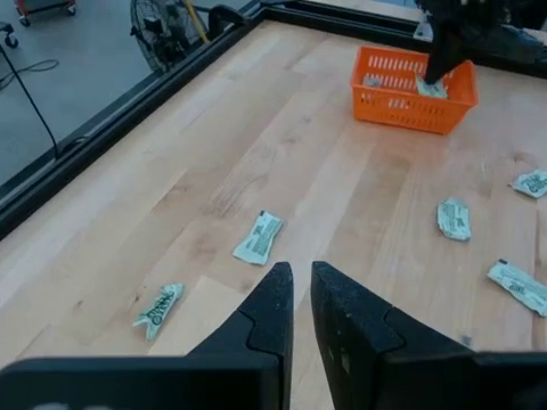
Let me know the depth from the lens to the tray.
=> I'd say 0.445 metres.
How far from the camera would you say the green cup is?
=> The camera can't see the green cup from here.
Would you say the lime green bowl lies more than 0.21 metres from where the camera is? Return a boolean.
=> I don't see any lime green bowl in this image.
